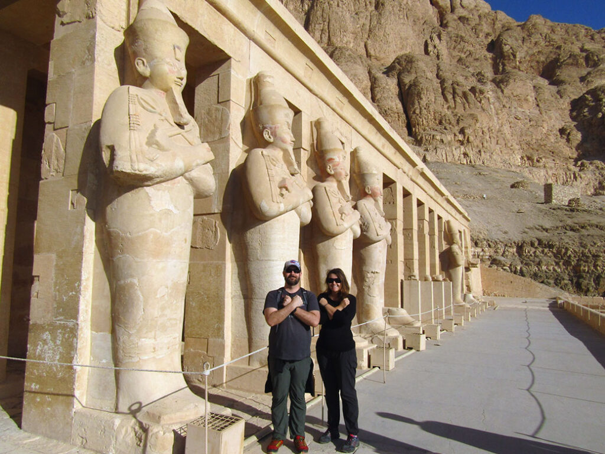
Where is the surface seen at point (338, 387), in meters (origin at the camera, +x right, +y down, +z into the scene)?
(0.26, 1.15, 3.20)

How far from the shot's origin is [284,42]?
18.4 feet

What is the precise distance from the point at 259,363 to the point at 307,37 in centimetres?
412

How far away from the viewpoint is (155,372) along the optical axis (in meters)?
3.12

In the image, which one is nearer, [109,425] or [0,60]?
[109,425]

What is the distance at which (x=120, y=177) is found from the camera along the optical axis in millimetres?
3020

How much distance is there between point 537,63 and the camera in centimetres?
6062

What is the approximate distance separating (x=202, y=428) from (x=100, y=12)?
3.08 m

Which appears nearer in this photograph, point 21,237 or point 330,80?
point 21,237

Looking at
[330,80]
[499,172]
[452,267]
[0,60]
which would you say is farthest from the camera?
[499,172]

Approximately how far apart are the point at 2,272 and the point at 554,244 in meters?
29.6

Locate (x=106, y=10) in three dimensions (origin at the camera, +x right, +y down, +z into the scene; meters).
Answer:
(-1.52, -1.68, 3.45)

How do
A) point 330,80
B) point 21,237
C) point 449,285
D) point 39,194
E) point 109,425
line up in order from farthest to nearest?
1. point 449,285
2. point 330,80
3. point 21,237
4. point 39,194
5. point 109,425

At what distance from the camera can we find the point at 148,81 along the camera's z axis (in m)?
3.44

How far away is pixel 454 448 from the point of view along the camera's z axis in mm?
3172

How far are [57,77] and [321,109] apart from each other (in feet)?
12.7

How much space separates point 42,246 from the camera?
3.37 metres

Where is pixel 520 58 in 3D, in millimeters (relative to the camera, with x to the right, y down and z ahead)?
(29386, -22626, 59906)

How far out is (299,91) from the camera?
19.7 ft

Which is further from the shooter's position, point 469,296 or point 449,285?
point 469,296

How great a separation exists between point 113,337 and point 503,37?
70640 mm

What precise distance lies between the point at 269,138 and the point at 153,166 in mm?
1830

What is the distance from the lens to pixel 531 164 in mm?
50219
